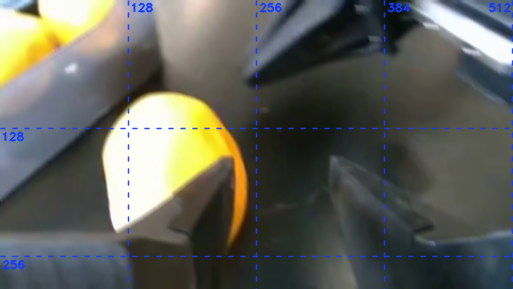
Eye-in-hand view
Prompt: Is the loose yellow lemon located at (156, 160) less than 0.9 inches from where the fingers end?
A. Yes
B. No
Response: B. No

